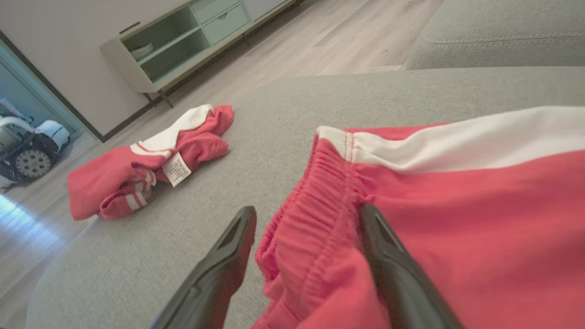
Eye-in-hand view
Between pixel (477,174) and the elastic waistband at (309,229), the one that comes first in depth is the elastic waistband at (309,229).
From the viewpoint of this photo, pixel (280,175) is 9 inches away.
Of the cabinet at (203,28) and the red garment at (124,176), the one farther from the camera is the cabinet.
The distance between the lens and pixel (16,187) is 83 inches.
From the lens, pixel (221,56) is about 96 inches away.
When pixel (281,155) and pixel (317,47) are compared by camera distance, the farther is pixel (317,47).
The distance between the camera and pixel (23,85) comes out to 93 inches.
